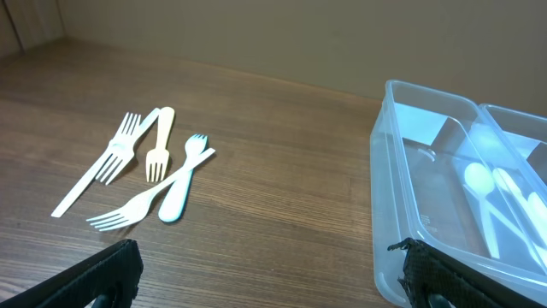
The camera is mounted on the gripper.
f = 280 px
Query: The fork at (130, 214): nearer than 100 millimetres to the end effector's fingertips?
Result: no
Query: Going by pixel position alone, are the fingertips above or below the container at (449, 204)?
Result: below
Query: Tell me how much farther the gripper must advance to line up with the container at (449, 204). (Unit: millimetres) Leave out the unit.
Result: 232
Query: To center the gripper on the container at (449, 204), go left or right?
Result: right
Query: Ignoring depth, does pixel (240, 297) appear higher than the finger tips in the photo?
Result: no
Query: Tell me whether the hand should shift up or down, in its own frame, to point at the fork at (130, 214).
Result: down
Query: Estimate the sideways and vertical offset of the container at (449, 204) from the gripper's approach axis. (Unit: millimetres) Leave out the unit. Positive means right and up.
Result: [235, -149]
